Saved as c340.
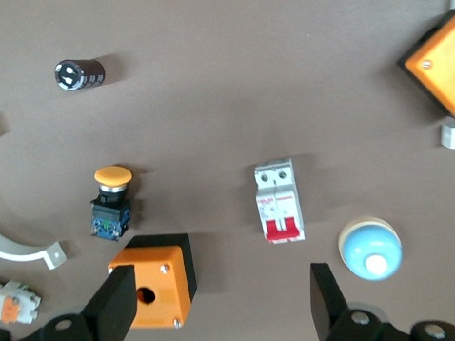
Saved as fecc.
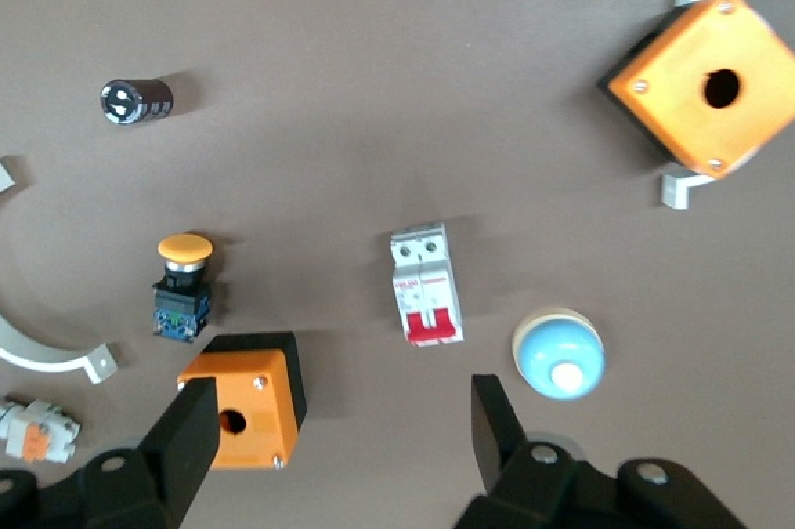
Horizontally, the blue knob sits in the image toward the right.
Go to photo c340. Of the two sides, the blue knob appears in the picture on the right.
